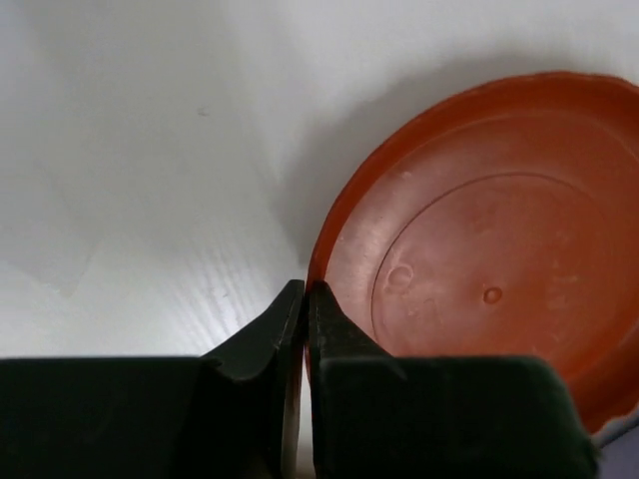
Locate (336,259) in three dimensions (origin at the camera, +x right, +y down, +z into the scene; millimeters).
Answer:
(5, 5, 145)

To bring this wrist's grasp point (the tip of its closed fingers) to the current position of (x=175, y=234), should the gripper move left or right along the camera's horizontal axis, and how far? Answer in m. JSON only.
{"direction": "left", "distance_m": 0.050}

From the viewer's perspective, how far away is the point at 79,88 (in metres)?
0.12

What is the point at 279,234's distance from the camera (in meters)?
0.15

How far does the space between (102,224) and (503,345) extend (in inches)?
6.74

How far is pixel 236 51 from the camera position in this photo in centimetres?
12.2

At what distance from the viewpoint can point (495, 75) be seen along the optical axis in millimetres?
128

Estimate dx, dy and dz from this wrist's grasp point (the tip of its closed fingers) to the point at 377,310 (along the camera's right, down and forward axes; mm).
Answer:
(28, 10, 7)

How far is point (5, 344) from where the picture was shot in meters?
0.17

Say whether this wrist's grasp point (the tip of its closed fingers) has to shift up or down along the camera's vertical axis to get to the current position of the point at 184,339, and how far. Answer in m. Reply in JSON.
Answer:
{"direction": "down", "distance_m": 0.025}

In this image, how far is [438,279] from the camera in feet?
0.50

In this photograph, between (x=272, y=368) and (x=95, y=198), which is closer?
(x=272, y=368)

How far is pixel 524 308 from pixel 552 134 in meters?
0.07

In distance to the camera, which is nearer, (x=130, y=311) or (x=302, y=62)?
(x=302, y=62)

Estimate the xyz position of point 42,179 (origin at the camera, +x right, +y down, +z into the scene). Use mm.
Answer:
(-99, -23, 137)

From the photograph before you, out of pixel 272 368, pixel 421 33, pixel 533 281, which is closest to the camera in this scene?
pixel 272 368

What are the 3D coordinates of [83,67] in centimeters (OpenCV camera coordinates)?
(-7.6, -5.6, 12.3)

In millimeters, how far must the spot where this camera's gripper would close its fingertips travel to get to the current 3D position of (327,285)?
16

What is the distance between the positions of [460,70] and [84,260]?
0.505 feet

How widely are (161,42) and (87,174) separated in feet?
0.17

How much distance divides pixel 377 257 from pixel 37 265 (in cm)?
13.3

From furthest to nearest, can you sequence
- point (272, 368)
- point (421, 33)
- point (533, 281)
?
point (533, 281)
point (421, 33)
point (272, 368)

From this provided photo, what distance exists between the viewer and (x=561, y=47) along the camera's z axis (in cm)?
12.5

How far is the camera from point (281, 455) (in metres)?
0.07

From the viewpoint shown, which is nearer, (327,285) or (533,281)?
(327,285)

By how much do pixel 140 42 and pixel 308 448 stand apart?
189mm

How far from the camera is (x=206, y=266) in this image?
0.15 metres
